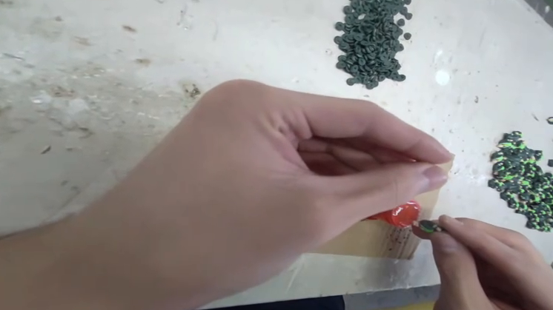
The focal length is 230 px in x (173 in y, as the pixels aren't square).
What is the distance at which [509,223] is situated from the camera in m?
0.24

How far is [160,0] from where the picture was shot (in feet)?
0.39

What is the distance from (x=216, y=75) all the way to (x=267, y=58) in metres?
0.03

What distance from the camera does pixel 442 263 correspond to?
0.435ft

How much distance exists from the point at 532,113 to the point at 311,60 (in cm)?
30.6

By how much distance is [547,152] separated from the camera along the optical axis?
0.26 metres

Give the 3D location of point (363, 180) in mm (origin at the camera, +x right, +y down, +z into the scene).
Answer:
(29, 11, 74)

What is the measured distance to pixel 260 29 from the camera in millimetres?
133

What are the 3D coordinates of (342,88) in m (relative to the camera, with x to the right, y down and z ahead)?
(0.048, -0.063, 0.159)

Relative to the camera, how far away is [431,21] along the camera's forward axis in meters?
0.17

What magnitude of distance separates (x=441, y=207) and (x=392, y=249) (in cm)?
7.2

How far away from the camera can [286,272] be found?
170mm

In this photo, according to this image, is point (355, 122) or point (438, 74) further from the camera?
point (438, 74)

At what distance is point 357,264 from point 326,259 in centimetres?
3.2

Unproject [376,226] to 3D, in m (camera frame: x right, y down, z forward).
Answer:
(0.080, 0.076, 0.182)

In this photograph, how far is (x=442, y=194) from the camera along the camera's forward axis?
201mm

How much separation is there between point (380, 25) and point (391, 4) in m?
0.04

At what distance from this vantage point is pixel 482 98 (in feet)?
0.66

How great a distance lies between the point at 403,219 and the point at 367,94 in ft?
0.40
